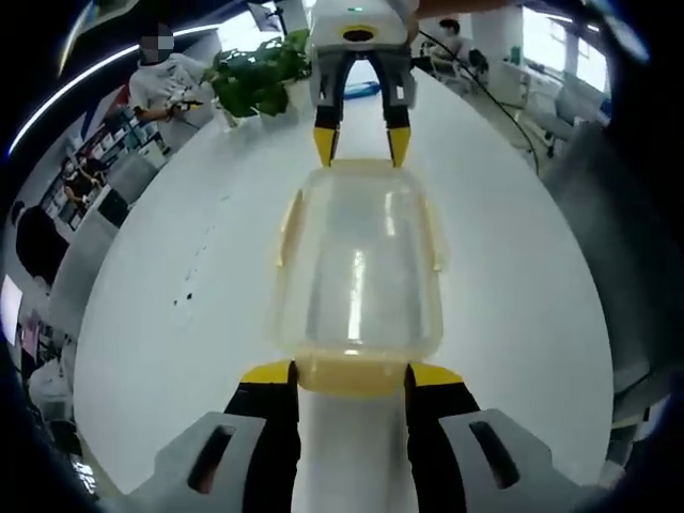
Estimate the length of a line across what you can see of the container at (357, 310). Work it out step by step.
Physical size ≈ 16.6 cm
Edges: (278, 277), (437, 277)
Apparent size = 437 - 278 = 159 px
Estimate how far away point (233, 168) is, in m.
0.456
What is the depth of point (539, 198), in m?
0.268
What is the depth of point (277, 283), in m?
0.245
